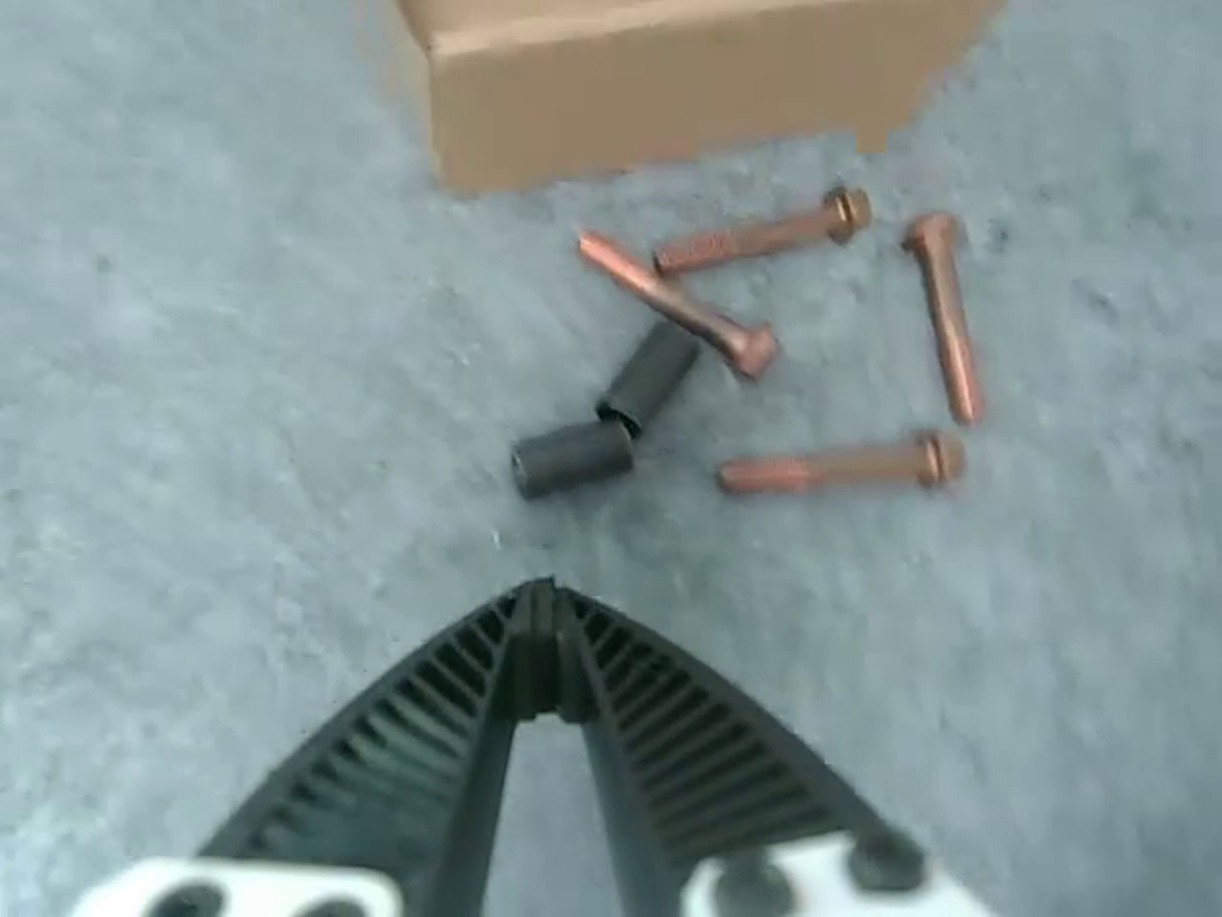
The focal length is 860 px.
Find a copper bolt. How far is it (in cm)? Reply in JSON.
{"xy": [749, 348], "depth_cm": 26.3}
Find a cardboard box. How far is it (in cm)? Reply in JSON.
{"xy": [537, 90], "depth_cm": 24.6}
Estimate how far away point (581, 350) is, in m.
0.273
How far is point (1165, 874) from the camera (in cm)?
24.3
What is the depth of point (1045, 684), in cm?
25.6
